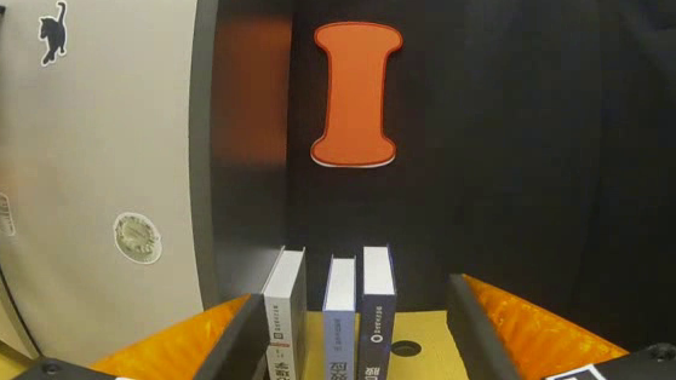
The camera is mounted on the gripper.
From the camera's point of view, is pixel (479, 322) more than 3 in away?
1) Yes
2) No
1
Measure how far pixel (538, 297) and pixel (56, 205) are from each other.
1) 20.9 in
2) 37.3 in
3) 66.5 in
2
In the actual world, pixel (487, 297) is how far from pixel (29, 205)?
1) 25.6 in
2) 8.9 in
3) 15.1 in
3
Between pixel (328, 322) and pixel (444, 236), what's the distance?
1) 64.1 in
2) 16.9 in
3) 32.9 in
2
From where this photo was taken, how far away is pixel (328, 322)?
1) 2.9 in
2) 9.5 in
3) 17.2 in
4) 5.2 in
3
